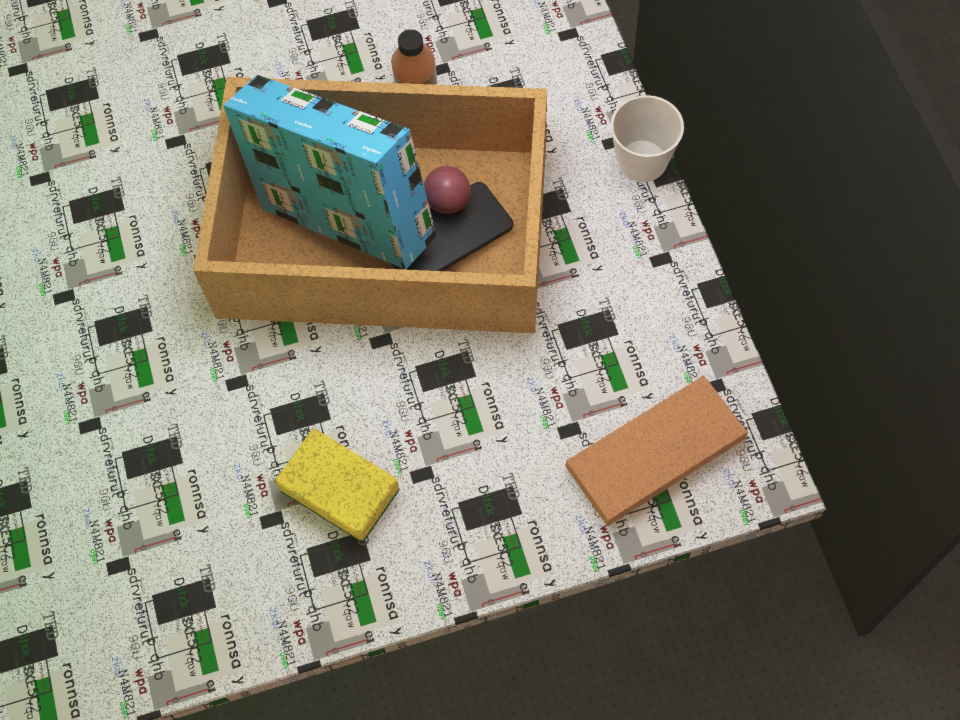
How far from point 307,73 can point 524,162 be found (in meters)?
0.31

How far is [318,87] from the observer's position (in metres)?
1.62

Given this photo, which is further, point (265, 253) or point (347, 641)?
point (265, 253)

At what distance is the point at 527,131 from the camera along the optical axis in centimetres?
166.5

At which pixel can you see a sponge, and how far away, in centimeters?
[338, 485], 150.3 centimeters

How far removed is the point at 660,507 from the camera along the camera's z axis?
1517 mm

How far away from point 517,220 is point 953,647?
1.21 m

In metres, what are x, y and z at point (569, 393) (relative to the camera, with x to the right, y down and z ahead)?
(0.103, 0.038, 1.576)

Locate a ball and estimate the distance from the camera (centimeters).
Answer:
(447, 189), 159.9 centimeters

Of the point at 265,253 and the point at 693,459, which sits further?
the point at 265,253

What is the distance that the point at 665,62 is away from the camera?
2.50 metres

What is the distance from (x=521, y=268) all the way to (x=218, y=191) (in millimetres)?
366

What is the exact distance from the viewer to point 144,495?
1.54m

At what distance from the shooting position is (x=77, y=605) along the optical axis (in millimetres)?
1494

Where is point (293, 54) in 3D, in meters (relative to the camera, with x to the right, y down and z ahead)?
(-0.242, -0.397, 1.785)

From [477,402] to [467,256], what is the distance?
18.9cm

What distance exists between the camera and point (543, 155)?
5.193ft

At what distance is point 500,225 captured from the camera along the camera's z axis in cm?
165.0

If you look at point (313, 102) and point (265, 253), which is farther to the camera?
point (265, 253)
